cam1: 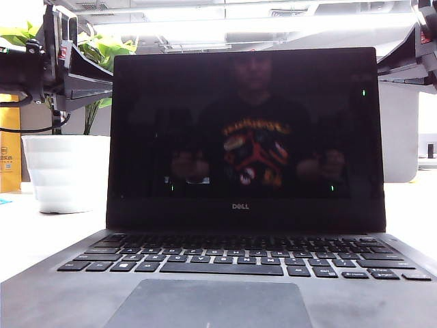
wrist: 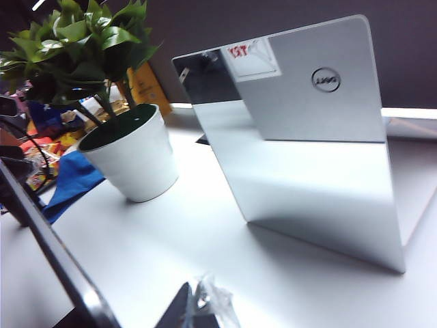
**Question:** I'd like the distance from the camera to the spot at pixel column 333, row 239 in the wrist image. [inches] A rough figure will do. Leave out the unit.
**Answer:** 12

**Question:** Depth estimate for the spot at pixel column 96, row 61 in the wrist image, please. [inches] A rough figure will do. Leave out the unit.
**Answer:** 17

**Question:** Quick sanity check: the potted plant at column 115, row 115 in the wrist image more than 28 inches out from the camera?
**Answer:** No

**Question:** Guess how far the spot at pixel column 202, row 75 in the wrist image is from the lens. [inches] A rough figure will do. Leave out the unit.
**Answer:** 11

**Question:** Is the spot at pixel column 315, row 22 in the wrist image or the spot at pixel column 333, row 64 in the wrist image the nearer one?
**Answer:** spot at pixel column 333, row 64 in the wrist image

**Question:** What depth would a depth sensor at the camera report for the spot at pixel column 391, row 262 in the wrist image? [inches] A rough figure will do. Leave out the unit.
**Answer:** 11

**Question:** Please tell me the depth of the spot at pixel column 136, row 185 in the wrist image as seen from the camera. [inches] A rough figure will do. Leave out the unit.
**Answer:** 22

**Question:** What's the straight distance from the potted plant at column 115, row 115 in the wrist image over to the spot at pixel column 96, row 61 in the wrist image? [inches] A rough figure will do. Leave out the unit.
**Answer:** 6

